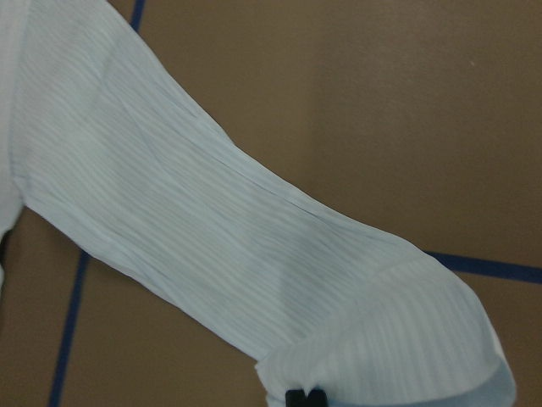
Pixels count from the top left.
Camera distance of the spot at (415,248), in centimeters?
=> roughly 25.3 cm
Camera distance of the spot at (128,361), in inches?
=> roughly 11.2 in
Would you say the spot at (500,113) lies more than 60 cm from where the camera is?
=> no
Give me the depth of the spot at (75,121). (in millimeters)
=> roughly 327 mm
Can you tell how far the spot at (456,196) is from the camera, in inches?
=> roughly 10.1 in
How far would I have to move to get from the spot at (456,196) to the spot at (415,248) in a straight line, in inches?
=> roughly 1.7 in
